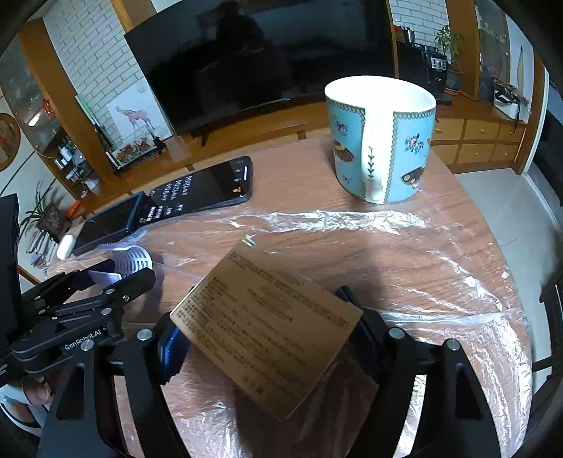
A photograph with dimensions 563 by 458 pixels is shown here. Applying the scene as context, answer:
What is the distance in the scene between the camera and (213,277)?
0.09 metres

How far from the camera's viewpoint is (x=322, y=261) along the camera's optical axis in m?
0.14

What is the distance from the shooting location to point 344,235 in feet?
0.49

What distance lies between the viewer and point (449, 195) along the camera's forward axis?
0.14 metres

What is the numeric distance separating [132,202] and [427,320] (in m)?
0.32

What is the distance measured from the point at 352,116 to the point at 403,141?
0.120 ft

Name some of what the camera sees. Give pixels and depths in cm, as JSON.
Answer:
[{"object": "box", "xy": [267, 327], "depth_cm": 7.6}]

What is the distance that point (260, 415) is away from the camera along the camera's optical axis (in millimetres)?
95

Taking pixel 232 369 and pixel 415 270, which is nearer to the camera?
pixel 232 369

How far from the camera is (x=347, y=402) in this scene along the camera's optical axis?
0.291 ft

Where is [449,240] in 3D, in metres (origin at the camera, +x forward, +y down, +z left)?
(0.121, 0.002, -0.132)

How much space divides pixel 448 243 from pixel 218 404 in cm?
19.2

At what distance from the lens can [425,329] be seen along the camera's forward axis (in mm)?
97

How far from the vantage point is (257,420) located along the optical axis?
0.307ft

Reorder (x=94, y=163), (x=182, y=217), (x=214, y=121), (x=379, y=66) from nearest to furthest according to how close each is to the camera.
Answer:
(x=182, y=217) → (x=379, y=66) → (x=214, y=121) → (x=94, y=163)

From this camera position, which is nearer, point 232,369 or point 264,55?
point 232,369

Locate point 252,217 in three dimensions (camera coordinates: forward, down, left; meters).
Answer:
(0.183, -0.017, 0.016)

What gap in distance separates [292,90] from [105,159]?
4.703 feet
